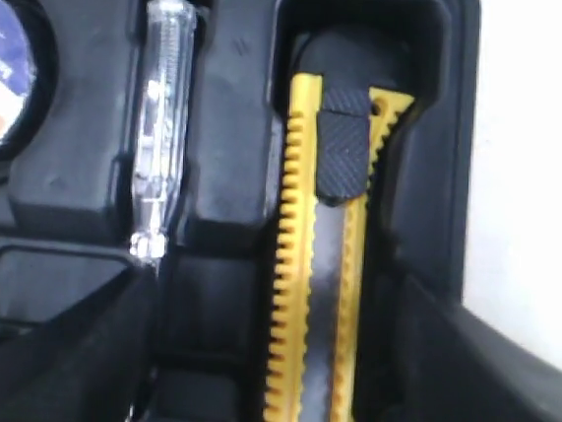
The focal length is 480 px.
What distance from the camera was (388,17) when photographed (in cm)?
13.2

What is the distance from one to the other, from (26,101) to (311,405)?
109mm

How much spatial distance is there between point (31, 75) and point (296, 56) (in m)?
0.072

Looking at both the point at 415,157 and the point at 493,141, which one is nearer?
the point at 415,157

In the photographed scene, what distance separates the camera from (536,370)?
0.264 ft

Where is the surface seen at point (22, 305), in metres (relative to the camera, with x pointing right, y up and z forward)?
(-0.074, -0.027, 0.140)

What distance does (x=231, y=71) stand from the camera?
126mm

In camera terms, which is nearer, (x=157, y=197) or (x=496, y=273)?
(x=157, y=197)

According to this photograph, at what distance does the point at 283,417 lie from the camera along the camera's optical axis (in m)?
0.130

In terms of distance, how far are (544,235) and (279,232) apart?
8.4 centimetres

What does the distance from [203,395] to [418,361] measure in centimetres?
6.0

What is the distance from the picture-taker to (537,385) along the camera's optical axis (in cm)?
7.5

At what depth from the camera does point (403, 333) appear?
0.111 meters

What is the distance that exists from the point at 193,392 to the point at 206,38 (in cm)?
9.4

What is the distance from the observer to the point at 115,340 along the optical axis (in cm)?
8.7

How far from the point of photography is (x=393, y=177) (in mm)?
127

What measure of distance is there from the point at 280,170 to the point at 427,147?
0.128ft

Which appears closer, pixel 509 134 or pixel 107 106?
pixel 107 106

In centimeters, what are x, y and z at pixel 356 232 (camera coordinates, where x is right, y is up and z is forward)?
(2.1, -0.6, 13.3)

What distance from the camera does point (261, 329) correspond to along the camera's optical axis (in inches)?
5.41

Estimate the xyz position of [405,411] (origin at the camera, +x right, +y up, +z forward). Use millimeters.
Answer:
(27, -44, 112)
